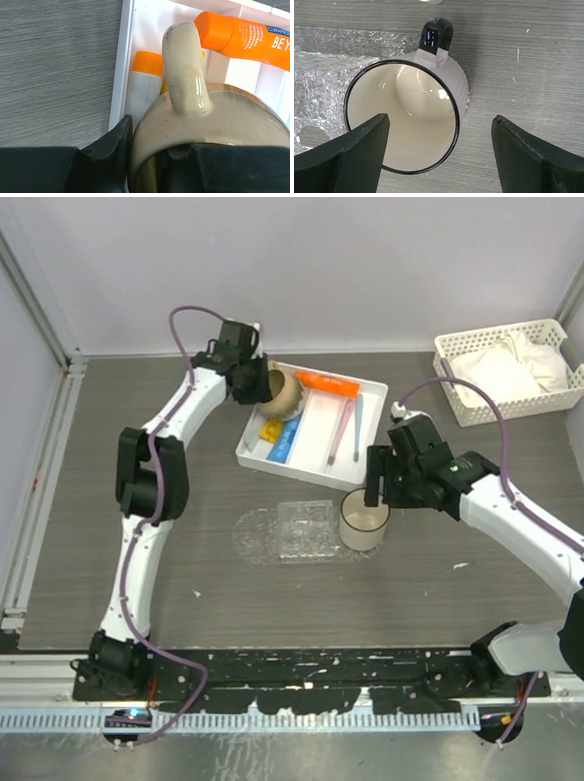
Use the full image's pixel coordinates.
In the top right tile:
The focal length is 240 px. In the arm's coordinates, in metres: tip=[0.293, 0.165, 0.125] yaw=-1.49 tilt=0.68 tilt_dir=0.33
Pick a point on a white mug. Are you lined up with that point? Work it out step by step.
White mug: at (402, 115)
Where the gripper would land if it went straight down: (460, 85)
Offset right in the picture: about -0.057 m
Offset up in the picture: about -0.030 m
Picture right, in the arm's axes = (cos(yaw), sin(yaw)) = (cos(-1.49), sin(-1.49)) = (0.081, -0.997)
Picture up, in the arm's axes = (-sin(yaw), cos(yaw)) = (0.997, 0.081)
Move = offset right * picture right + offset up * picture up = -0.057 * (0.081, -0.997) + (-0.030) * (0.997, 0.081) = (-0.035, 0.054) m
Goal = tip + move = (0.293, 0.165) + (-0.035, 0.054) = (0.258, 0.219) m
Length of the move = sqrt((-0.035)^2 + 0.054^2) = 0.064 m
Lined up (within 0.02 m)? 0.064 >= 0.02, so no
